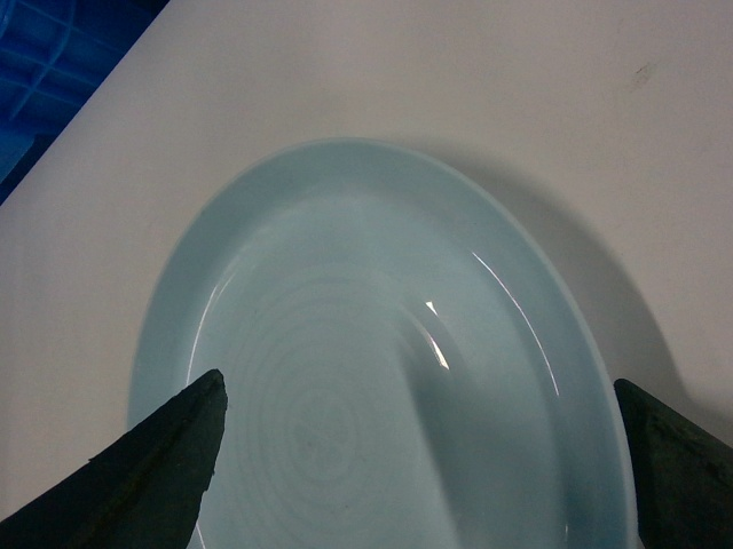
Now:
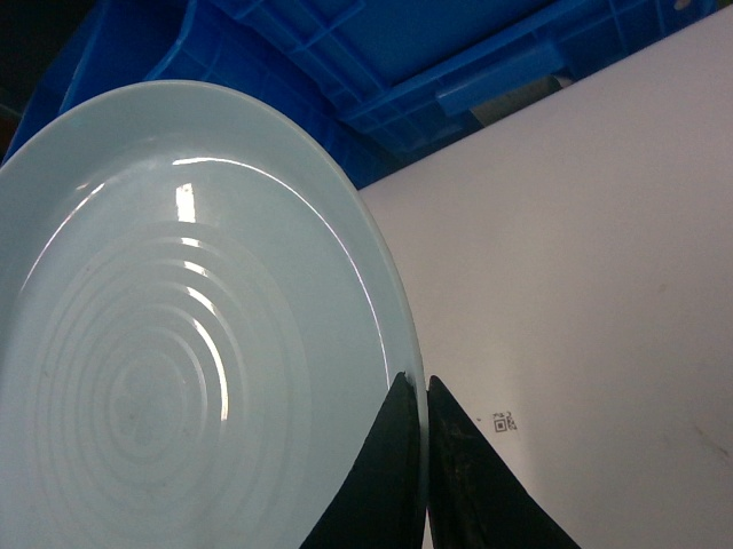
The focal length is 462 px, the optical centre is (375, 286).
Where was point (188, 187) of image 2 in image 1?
moved
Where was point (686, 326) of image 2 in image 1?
[713, 143]
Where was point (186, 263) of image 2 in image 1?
moved
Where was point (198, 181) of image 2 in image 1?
moved
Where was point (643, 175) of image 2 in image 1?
out of view
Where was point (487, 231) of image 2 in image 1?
[289, 63]
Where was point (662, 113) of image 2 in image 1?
out of view
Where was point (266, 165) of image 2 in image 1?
moved
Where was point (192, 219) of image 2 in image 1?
moved
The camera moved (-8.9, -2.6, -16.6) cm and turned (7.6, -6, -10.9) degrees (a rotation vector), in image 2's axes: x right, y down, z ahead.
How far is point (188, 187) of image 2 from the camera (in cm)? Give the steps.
Match in image 1: it moved, so can't triangulate
Estimated depth ≈ 13.8 cm
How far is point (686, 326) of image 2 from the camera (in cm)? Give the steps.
Match in image 1: (713, 143)
Lens distortion: small
Corrected for the turn = (713, 143) rotated by (-7.6, 6, 10.9) degrees = (801, 272)
Parallax in x = 801 - 686 = 115 px
Pixels from centre = 801 - 375 = 426 px
Depth = (focal length · move right - pixels from centre · move ahead) / parallax = (462 · (-8.9) - 426 · (-16.6)) / 115 = (-4111.8 - (-7071.6)) / 115 = 2959.8 / 115 = 25.7 cm
